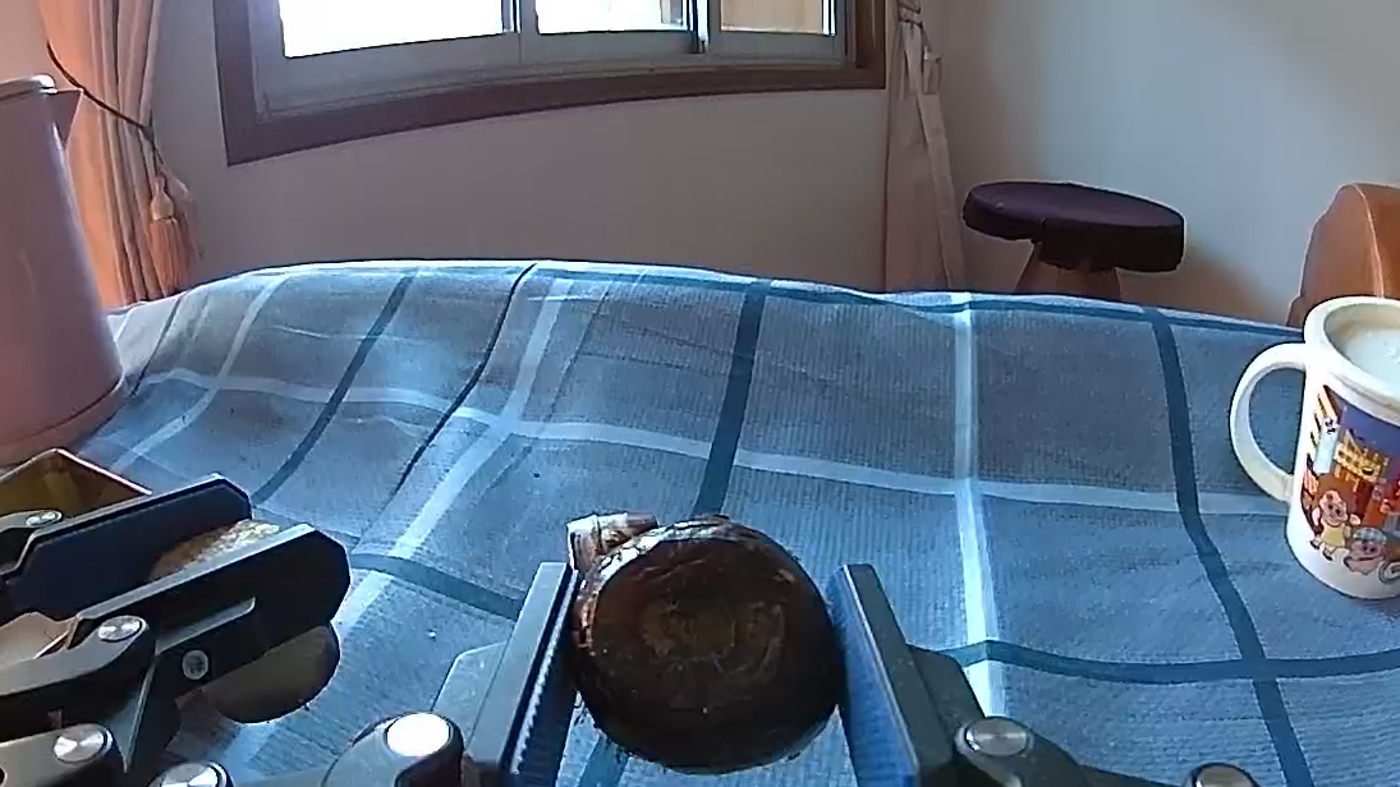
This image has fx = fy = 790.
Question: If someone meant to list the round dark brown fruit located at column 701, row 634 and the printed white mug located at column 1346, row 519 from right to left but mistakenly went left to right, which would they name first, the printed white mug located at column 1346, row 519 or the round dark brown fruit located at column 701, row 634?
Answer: the round dark brown fruit

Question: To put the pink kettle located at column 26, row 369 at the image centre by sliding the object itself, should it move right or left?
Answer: right

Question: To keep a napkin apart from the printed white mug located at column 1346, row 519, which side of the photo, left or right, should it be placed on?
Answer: left

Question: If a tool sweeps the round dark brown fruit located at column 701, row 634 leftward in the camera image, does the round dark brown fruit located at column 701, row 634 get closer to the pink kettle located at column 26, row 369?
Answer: yes

